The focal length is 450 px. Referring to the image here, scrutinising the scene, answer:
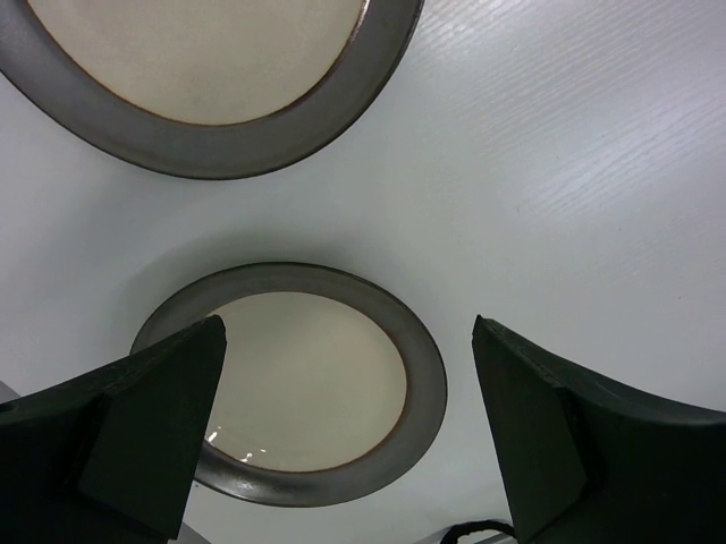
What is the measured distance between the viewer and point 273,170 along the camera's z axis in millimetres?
240

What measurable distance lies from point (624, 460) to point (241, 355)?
0.964ft

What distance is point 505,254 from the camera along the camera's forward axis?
29.5 cm

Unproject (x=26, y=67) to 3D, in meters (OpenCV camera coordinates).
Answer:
(-0.169, -0.102, 0.219)

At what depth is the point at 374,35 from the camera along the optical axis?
216mm

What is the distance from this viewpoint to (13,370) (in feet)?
1.070

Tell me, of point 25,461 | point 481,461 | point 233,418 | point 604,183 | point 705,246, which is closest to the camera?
point 25,461

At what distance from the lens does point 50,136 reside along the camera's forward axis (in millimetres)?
254

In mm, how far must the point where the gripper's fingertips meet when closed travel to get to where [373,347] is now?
180

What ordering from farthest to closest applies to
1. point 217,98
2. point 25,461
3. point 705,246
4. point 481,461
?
1. point 481,461
2. point 705,246
3. point 217,98
4. point 25,461

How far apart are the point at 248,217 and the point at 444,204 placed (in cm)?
12.3

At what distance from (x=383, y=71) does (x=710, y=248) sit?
0.251 m

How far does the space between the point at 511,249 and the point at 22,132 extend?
0.995 ft

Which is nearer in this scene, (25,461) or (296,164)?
(25,461)

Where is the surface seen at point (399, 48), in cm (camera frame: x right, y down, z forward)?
(1.6, -10.9, 21.5)

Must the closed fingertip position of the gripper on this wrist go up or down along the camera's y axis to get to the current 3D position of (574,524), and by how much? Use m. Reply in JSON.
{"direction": "down", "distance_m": 0.028}

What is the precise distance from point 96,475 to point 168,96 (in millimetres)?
224

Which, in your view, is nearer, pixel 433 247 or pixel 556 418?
pixel 556 418

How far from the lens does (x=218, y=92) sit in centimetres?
24.6

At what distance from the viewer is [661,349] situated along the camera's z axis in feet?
1.096

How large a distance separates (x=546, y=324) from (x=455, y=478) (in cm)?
17.1

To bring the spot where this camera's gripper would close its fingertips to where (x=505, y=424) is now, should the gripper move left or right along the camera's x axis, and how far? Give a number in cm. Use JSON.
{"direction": "right", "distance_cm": 4.4}

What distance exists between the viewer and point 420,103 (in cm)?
25.2

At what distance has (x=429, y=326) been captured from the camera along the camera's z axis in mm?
319

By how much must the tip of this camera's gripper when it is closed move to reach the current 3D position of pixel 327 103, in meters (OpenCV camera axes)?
(-0.014, -0.106, 0.080)

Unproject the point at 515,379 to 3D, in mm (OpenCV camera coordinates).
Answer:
(36, 26, 108)

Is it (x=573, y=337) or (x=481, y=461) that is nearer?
(x=573, y=337)
